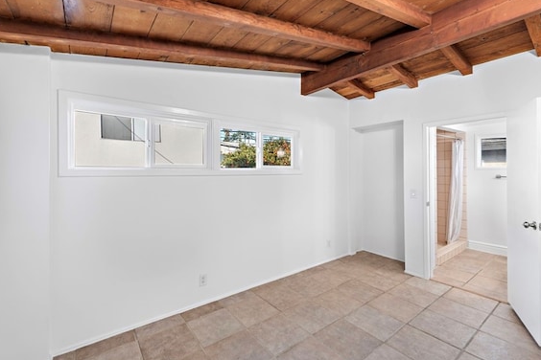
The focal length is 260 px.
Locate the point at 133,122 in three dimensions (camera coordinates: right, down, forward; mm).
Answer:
(-1264, -538, 2347)

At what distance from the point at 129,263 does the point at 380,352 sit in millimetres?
2168

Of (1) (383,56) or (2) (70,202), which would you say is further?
(1) (383,56)

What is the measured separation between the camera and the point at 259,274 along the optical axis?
3.17 metres

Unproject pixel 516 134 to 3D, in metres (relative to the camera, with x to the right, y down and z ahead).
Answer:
(2.34, -0.44, 2.55)

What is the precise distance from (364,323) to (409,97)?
111 inches

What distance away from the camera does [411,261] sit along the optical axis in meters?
3.57

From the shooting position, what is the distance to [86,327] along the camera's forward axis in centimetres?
207

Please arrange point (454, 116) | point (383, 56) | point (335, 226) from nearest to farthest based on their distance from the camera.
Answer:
point (383, 56)
point (454, 116)
point (335, 226)

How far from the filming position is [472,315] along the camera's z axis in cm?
257

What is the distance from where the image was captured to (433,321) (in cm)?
247

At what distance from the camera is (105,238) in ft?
7.01

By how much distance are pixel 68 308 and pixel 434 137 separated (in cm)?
429

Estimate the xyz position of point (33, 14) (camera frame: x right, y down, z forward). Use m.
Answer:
(-1.46, -1.02, 1.53)

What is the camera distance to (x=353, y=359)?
6.49 feet

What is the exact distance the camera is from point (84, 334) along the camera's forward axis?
6.78ft

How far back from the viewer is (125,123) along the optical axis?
7.58 ft

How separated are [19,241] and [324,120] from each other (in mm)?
3563

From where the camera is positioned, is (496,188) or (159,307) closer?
(159,307)

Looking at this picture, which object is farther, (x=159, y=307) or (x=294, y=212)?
(x=294, y=212)

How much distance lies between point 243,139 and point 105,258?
5.95ft

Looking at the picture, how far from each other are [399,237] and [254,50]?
3.47 metres

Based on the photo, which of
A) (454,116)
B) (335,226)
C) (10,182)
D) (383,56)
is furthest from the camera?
(335,226)
